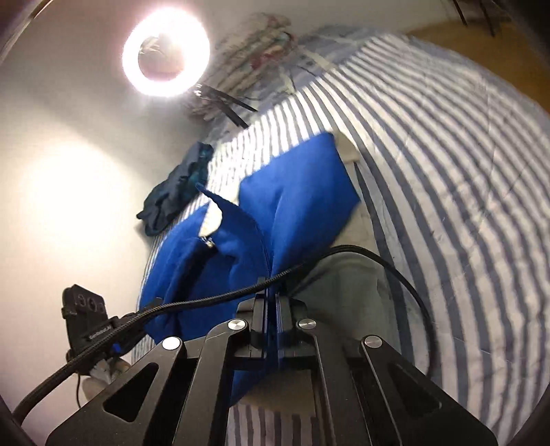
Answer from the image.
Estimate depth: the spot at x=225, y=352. Somewhere near 2.7 in.
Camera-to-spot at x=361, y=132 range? Around 9.4 in.
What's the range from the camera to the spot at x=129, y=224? 24.5 in.
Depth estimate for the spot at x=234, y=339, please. That's 3.0 in.
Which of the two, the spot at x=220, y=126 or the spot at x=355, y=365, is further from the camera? The spot at x=220, y=126 is further away.
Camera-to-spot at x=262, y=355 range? Around 2.9 in.
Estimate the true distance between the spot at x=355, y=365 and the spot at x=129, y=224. approx 30.2 in
